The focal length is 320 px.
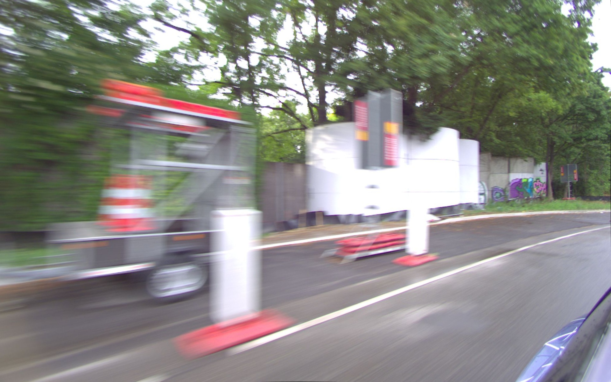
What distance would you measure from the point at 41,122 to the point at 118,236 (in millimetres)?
6265

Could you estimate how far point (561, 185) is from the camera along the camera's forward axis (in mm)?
37057

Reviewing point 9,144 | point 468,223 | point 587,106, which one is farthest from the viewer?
point 587,106

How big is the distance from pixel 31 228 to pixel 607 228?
18.8m

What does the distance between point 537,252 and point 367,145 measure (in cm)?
464

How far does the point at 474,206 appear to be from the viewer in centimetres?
1776

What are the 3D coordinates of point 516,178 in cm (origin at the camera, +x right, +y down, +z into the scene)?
(1920, -75, 2818)

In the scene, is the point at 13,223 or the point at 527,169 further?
the point at 527,169

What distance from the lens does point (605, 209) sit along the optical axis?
2077cm

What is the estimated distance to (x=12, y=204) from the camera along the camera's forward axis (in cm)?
764

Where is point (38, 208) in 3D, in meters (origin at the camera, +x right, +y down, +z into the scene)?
(-6.87, 0.54, 8.25)

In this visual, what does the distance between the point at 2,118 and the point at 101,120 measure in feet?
18.1

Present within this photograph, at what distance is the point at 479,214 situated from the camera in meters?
14.8

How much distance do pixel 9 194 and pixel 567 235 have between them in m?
15.7

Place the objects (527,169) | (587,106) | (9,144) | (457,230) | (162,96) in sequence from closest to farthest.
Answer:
(162,96), (9,144), (457,230), (587,106), (527,169)

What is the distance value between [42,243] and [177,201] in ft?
20.9

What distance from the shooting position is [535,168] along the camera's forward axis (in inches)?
1376

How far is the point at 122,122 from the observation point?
16.7 ft

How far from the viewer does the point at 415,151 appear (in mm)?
14931

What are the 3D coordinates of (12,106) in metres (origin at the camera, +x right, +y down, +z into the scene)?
(-7.11, -1.91, 7.79)

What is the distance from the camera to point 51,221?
8416mm

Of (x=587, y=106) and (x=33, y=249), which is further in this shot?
(x=587, y=106)

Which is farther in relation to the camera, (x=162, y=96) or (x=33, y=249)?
(x=33, y=249)
